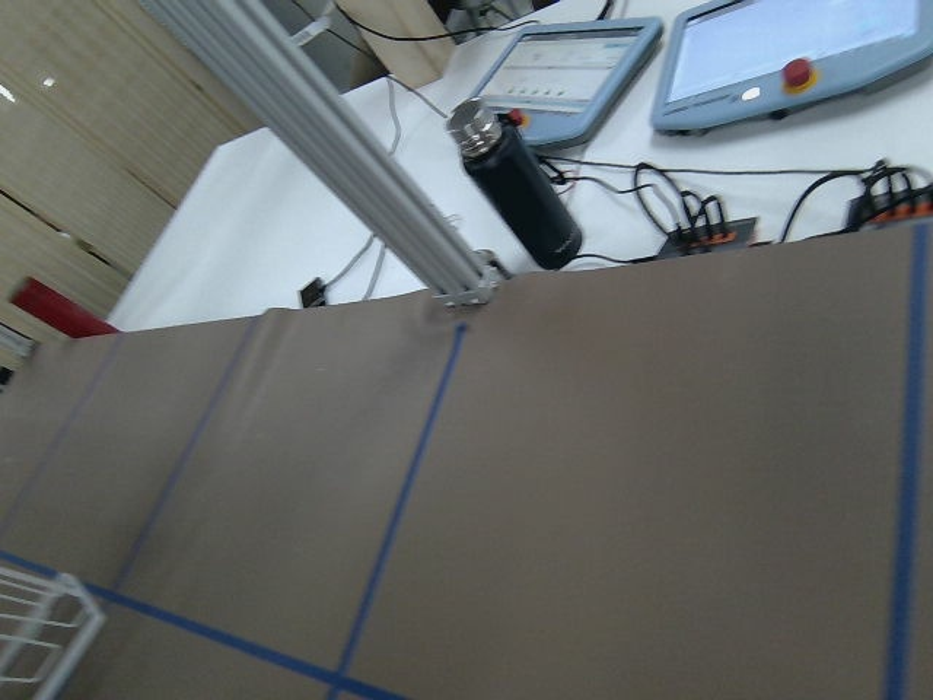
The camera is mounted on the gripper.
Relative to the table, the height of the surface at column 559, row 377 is 0mm.
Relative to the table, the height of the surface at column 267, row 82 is 299mm.
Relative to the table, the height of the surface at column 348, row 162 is 209mm.
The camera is 459mm above the table.
